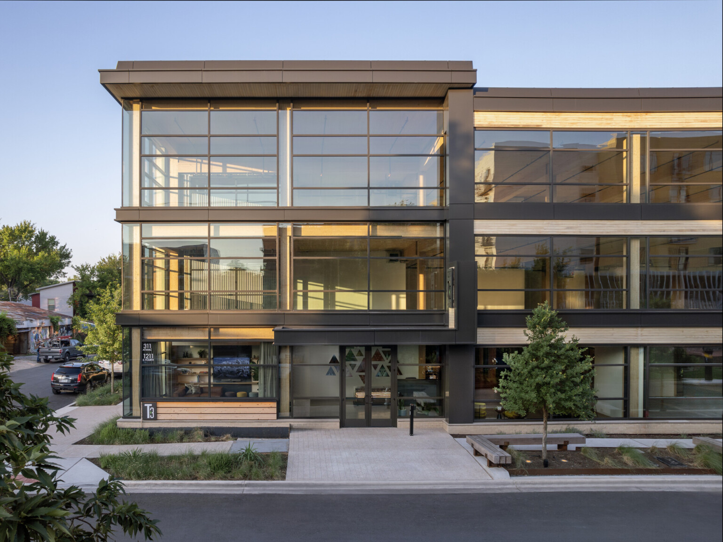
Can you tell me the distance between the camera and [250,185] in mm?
15930

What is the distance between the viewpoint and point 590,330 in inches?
613

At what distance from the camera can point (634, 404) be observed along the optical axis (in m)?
15.5

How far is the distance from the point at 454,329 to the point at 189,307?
30.6 ft

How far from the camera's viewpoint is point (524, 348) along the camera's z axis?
13438mm

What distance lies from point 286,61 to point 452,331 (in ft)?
35.7

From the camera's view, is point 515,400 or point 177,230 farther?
point 177,230

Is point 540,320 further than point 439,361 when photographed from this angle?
No

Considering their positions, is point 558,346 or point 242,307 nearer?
point 558,346

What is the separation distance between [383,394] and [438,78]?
37.1 ft

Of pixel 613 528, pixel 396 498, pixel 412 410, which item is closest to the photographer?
pixel 613 528

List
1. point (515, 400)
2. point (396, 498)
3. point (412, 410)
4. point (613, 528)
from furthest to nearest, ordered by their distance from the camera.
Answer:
1. point (412, 410)
2. point (515, 400)
3. point (396, 498)
4. point (613, 528)

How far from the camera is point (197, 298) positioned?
15.8 meters

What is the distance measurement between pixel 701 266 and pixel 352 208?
1055 cm

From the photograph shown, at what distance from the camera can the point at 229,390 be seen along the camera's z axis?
1569 centimetres

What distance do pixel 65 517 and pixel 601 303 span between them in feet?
53.4

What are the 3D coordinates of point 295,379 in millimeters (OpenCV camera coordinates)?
(-2368, 3885, 15914)

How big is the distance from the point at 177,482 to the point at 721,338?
11.9m

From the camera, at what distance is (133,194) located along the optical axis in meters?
15.7

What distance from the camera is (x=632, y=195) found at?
15.5 m

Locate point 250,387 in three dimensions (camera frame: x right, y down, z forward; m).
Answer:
(-3.94, 4.14, 15.74)

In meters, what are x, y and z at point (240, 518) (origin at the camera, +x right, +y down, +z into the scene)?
(-2.55, 5.23, 9.39)

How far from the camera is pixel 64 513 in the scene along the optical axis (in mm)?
3082
